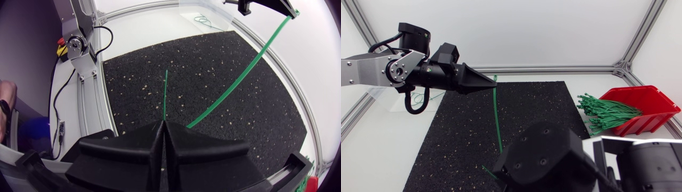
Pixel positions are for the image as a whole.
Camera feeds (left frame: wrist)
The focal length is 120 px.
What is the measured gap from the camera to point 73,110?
25.9cm

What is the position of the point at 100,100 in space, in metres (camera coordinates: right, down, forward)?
(-0.147, 0.023, 0.245)

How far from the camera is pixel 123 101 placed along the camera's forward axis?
27.2 centimetres

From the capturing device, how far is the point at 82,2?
351mm

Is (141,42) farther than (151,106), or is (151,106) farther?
(141,42)

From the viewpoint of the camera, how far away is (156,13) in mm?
547

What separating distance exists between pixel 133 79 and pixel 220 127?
24.2 cm

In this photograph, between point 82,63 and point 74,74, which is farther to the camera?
point 74,74

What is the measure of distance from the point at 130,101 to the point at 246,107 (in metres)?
0.29

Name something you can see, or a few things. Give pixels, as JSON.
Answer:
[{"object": "strap", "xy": [242, 77]}]

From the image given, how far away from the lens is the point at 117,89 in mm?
287

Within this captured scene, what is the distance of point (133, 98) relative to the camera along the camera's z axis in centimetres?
27.7

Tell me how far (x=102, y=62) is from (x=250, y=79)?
46.9cm

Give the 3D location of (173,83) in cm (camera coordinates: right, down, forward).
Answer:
(2.1, -1.5, 30.0)

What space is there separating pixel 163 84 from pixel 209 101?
0.12 m

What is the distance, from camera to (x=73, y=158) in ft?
0.54

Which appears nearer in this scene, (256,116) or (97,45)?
(256,116)

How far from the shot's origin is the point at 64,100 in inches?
10.74
